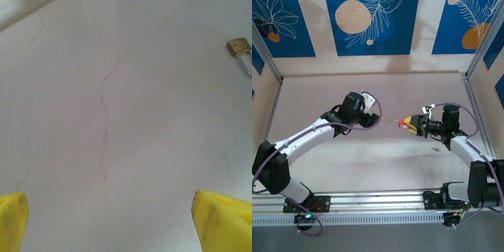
The small brass padlock near (242, 52) is located 36.0 cm from the end effector's fingertips.
